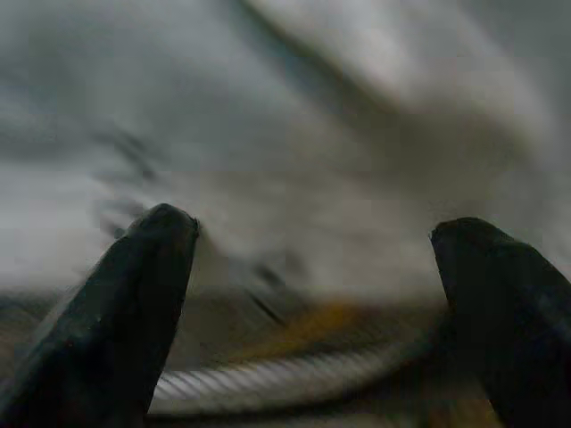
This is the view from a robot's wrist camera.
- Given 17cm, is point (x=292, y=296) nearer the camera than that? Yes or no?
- yes
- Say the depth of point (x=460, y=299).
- 8.9cm
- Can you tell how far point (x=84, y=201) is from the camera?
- 9.8cm
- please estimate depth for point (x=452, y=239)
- 9.2cm
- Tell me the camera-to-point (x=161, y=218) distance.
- 8.3cm
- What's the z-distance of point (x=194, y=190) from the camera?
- 10.0cm
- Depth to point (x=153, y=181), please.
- 9.9cm
